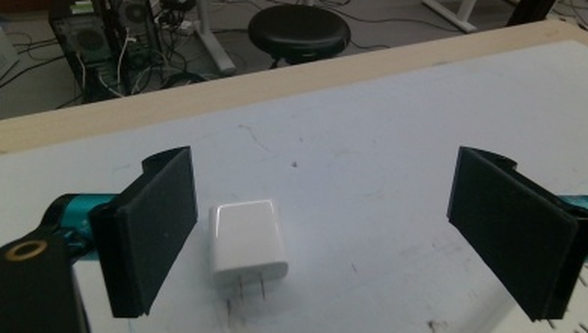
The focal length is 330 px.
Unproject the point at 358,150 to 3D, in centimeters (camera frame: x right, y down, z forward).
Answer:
(6.0, -1.5, 30.3)

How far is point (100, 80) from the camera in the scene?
125.2 cm

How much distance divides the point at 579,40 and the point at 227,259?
646 millimetres

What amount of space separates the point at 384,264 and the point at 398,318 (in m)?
0.04

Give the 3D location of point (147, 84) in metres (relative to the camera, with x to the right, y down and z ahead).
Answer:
(-0.616, -0.346, 1.368)

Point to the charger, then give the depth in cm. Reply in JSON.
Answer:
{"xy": [248, 239], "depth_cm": 20.6}

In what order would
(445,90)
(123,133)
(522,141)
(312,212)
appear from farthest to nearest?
(445,90), (522,141), (123,133), (312,212)

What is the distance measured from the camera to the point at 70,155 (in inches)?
10.84

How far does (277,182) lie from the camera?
27.2 centimetres

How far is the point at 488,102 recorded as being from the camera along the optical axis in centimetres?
37.2

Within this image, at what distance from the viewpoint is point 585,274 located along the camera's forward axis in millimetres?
203

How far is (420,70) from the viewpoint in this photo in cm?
40.6

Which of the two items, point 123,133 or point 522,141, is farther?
point 522,141

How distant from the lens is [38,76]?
4.656 ft

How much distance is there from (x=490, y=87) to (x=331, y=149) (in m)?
0.24

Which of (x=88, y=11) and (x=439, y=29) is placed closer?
(x=88, y=11)

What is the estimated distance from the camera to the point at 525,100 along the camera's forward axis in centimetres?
37.9

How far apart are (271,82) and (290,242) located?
0.22m

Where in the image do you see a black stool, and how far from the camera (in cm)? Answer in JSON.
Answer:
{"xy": [298, 31], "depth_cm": 94.0}
